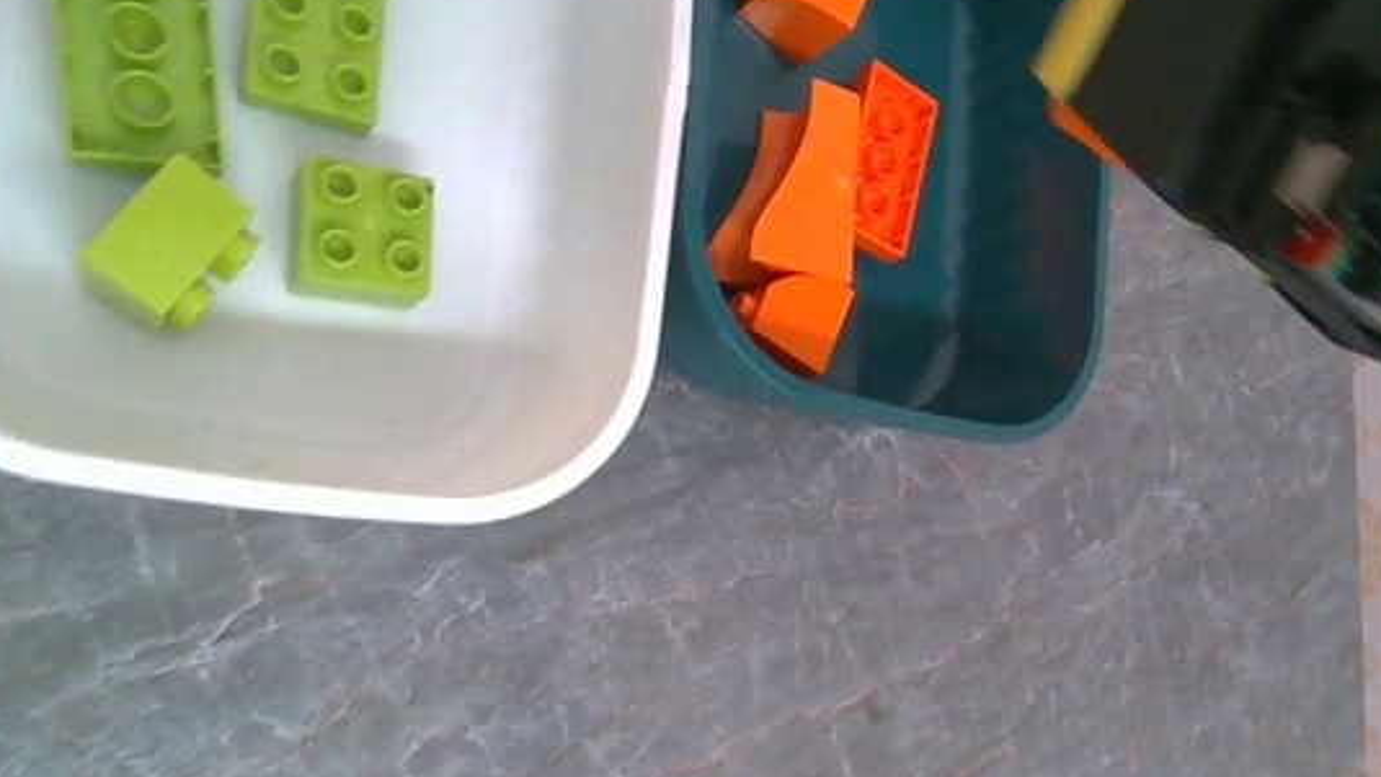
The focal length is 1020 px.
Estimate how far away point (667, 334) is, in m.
0.300
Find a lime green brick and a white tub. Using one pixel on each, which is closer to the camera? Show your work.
Lime green brick: pixel (179, 233), depth ≈ 22.2 cm
White tub: pixel (540, 9), depth ≈ 30.3 cm
Comparison: 22.2 < 30.3
Answer: lime green brick
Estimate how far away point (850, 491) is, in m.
0.368
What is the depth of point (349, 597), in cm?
27.1
